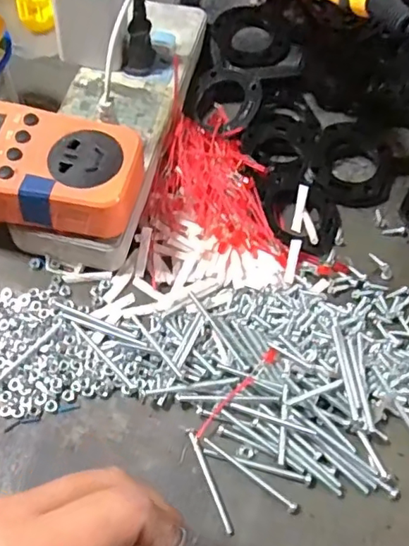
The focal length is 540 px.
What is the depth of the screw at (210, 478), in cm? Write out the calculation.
Edges: (190, 430), (232, 536)
Actual size ≈ 6.0 cm
Apparent size = √((232 − 190)² + (536 − 430)²) = 114 px
Distance = focal length × actual size / apparent size = 540 × 6.0 / 114 = 28.4 cm
